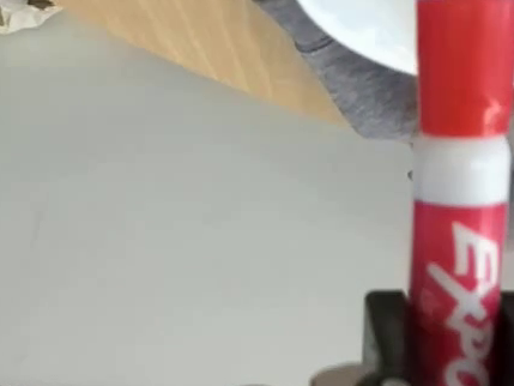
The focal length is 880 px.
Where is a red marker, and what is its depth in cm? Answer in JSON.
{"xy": [467, 19], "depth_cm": 14.0}
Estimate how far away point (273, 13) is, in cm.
33.9
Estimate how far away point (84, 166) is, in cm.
152.5
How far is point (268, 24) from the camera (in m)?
0.376
